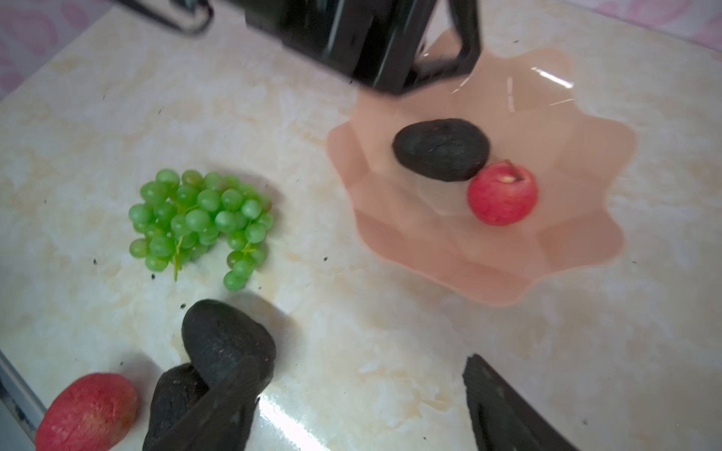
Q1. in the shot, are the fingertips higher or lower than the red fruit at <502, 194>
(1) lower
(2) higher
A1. (1) lower

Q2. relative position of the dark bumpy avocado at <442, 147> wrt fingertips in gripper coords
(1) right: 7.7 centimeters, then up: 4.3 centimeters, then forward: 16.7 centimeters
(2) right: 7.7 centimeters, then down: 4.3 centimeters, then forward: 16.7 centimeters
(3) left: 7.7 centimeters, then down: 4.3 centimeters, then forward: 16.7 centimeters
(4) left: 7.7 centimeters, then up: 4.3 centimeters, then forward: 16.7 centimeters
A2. (1) right: 7.7 centimeters, then up: 4.3 centimeters, then forward: 16.7 centimeters

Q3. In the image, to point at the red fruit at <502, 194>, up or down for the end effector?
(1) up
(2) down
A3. (1) up

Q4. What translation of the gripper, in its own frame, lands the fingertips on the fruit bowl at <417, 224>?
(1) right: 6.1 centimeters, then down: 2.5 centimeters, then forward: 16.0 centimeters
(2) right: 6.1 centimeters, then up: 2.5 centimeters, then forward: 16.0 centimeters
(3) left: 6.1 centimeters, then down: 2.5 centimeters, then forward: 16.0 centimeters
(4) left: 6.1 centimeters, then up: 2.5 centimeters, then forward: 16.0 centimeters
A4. (1) right: 6.1 centimeters, then down: 2.5 centimeters, then forward: 16.0 centimeters

